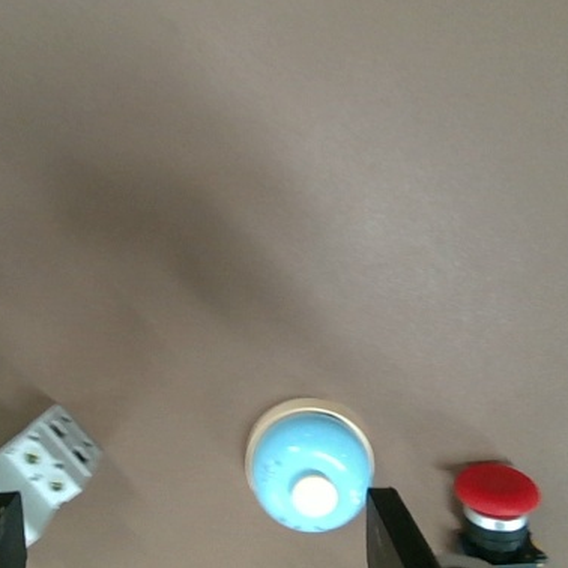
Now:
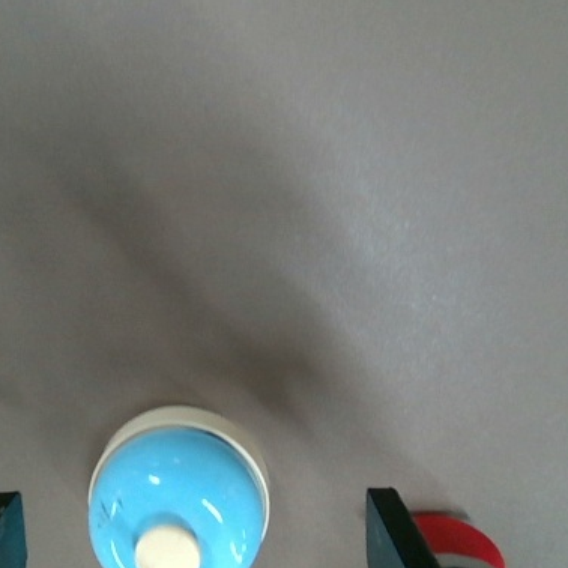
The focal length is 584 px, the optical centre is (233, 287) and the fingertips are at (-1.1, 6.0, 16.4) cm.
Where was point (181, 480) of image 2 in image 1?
[314, 447]
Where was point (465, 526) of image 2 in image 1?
[509, 470]
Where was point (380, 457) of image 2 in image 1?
[445, 424]
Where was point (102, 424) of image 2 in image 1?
[248, 413]
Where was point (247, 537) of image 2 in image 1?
[362, 480]
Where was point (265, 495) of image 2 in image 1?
[368, 453]
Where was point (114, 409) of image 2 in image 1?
[256, 401]
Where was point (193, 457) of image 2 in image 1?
[319, 431]
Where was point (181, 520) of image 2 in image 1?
[319, 472]
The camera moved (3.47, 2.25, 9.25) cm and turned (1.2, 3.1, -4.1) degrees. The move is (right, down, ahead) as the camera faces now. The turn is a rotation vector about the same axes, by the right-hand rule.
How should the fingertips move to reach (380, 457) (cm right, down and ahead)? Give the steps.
In image 1: (445, 424)
Lens distortion: small, but the point shifts too little to triangulate reliably
Depth by eye ≈ 20.7 cm
Right of the camera = (x − centre x) × depth ÷ focal length = (380 − 233) × 20.7 ÷ 584 = 5.2 cm
Down from the camera = (y − centre y) × depth ÷ focal length = (457 − 287) × 20.7 ÷ 584 = 6.0 cm
Offset = (right, down, depth) − fingertips = (5.2, 6.0, 20.7) − (-1.1, 6.0, 16.4) = (6.3, 0.0, 4.3) cm
Would the fingertips close on that exact spot? no
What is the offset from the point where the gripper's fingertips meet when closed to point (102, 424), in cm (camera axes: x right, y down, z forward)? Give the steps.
In image 1: (248, 413)
Lens distortion: small
Corrected for the turn = (248, 413) rotated by (-1.2, -3.1, 4.1) degrees = (207, 426)
Parallax in x = 207 − 102 = 105 px
Pixels from centre = 207 − 233 = -26 px
Depth = (focal length × move right − pixels from centre × move ahead) ÷ parallax = (584 × 3.47 − (-26) × 9.25) ÷ 105 = (2026.48 − (-240.5)) ÷ 105 = 2266.98 ÷ 105 = 21.6 cm
Right of the camera = (x − centre x) × depth ÷ focal length = (102 − 233) × 21.6 ÷ 584 = -4.8 cm
Down from the camera = (y − centre y) × depth ÷ focal length = (424 − 287) × 21.6 ÷ 584 = 5.1 cm
Offset = (right, down, depth) − fingertips = (-4.8, 5.1, 21.6) − (-1.1, 6.0, 16.4) = (-3.7, -0.9, 5.2) cm
Would the fingertips close on that exact spot? no
